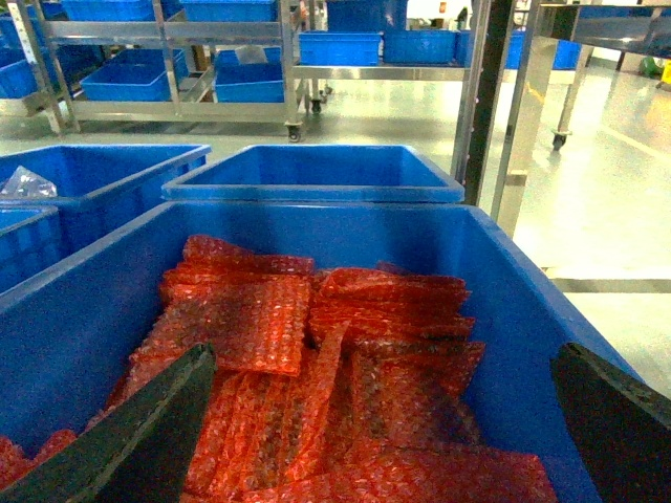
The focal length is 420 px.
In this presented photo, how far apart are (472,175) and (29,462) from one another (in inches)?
27.59

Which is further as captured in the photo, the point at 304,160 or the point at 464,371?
the point at 304,160

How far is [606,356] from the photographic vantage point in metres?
0.208

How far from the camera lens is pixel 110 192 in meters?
0.528

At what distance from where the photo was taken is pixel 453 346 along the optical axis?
1.216 ft

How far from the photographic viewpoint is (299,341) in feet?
1.113

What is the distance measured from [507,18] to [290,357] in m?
0.601

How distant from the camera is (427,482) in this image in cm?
21.3

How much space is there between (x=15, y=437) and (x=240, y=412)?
0.128 m

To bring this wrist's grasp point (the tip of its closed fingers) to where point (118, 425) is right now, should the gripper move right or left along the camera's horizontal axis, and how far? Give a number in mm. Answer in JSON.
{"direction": "left", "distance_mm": 47}

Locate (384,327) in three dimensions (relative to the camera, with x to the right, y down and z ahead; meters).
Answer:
(0.036, 0.060, 0.373)

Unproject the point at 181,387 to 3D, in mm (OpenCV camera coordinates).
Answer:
(-31, 25, 80)

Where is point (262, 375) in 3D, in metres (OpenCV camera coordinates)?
(-0.062, 0.088, 0.318)

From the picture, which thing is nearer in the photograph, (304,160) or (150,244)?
(150,244)

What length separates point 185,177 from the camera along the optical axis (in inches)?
21.24

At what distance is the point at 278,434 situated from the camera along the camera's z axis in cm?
27.3

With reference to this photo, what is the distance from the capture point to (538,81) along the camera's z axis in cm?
65.0

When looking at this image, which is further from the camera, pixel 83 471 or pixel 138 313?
pixel 138 313

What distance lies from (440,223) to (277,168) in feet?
1.776

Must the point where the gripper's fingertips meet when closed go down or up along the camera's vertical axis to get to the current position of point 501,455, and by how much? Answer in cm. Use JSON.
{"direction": "down", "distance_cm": 9.2}

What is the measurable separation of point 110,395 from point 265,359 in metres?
0.131

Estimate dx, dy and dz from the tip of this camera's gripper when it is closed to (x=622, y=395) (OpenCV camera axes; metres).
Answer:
(0.044, 0.003, -0.021)

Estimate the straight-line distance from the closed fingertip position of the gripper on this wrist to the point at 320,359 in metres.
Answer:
0.236

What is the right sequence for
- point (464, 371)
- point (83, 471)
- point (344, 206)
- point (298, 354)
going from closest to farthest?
point (83, 471) → point (298, 354) → point (464, 371) → point (344, 206)

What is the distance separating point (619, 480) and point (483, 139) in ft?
2.312

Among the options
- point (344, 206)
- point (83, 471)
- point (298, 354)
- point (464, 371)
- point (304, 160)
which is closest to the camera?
point (83, 471)

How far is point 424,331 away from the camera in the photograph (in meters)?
0.372
